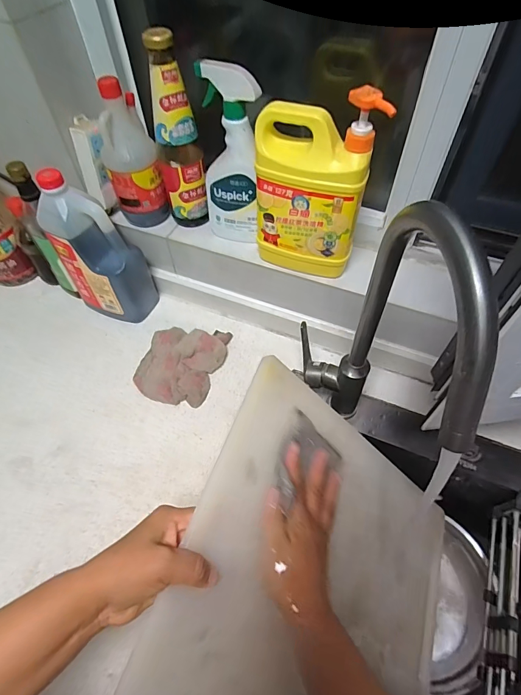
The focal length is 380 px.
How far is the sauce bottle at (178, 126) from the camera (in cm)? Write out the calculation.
Endpoints: (159, 26), (191, 227)
Actual size ≈ 31.1 cm
Size in the image = √((191 − 159)² + (227 − 26)²) = 204 px
Distance = focal length × actual size ÷ size in the image = 380 × 31.1 ÷ 204 = 57.9 cm
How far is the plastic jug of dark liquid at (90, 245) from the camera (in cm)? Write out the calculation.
Endpoints: (47, 167), (136, 323)
Actual size ≈ 30.8 cm
Size in the image = √((136 − 47)² + (323 − 167)²) = 180 px
Distance = focal length × actual size ÷ size in the image = 380 × 30.8 ÷ 180 = 65.0 cm
